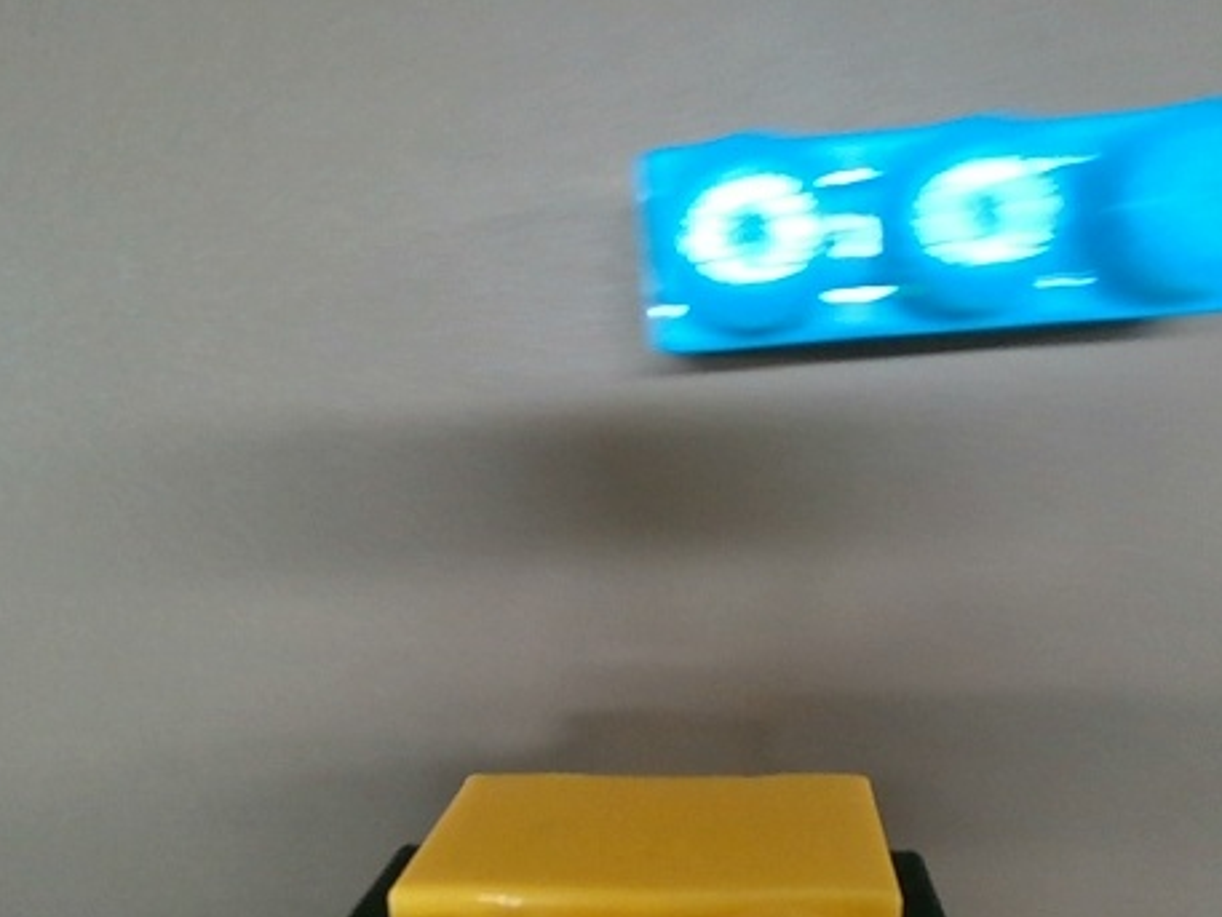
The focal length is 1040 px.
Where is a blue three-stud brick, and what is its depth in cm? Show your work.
Location: (1153, 212)
Edge pixels: (972, 119), (988, 329)
Size in the image = √((988 − 972)² + (329 − 119)²) = 211 px
True size ≈ 3.1 cm
Distance = focal length × true size / size in the image = 1040 × 3.1 / 211 = 15.3 cm
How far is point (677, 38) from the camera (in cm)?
19.5
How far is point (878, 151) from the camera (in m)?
0.151
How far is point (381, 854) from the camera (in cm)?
21.6
